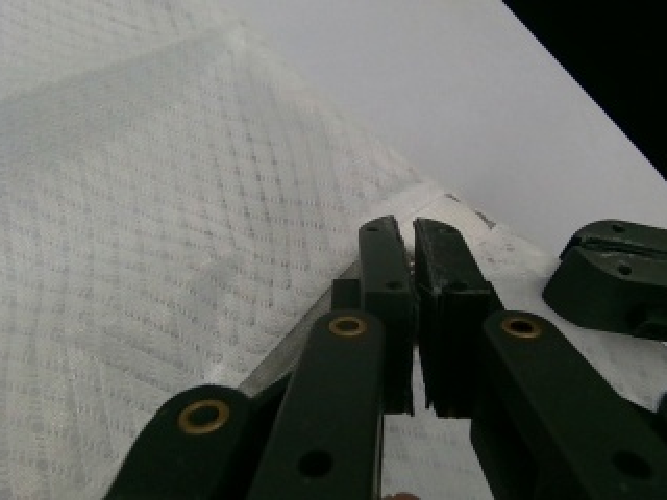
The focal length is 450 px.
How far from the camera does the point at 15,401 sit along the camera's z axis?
116mm

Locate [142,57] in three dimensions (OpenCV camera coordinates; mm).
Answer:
(-70, -71, 170)

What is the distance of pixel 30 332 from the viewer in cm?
11.1

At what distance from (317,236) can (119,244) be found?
0.207ft

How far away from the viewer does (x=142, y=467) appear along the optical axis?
0.171ft

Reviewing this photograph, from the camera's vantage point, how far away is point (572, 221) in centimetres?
24.5

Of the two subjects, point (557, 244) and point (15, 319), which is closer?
point (15, 319)

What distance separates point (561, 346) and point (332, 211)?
0.112 meters

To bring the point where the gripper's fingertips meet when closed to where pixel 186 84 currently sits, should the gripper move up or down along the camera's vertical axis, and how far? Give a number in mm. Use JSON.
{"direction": "up", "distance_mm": 65}

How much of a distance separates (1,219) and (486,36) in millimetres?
278

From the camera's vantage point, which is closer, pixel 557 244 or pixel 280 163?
pixel 280 163

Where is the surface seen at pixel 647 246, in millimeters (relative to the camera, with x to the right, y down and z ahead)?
(90, -1, 124)

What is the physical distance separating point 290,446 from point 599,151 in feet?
1.028

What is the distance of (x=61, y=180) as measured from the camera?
14.3 centimetres

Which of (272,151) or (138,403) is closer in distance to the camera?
(138,403)

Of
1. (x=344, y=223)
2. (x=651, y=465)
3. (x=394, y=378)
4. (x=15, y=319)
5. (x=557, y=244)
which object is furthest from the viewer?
(x=557, y=244)

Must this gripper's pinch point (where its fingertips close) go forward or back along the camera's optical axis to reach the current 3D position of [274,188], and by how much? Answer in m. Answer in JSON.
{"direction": "forward", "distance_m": 0.057}

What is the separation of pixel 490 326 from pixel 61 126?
0.146m

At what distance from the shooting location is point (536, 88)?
0.942 ft

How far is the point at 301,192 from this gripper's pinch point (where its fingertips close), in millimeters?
69

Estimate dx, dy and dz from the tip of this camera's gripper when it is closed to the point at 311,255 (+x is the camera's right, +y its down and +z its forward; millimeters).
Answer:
(-24, 0, 46)

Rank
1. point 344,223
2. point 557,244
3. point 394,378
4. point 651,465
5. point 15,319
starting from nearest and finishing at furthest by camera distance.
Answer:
point 651,465, point 394,378, point 15,319, point 344,223, point 557,244

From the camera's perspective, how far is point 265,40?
7.83 inches

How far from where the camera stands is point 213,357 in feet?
0.397

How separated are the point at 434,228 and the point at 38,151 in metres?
0.123

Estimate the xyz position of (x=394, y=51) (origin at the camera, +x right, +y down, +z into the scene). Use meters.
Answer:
(0.033, -0.105, 0.237)

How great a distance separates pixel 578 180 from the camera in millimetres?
264
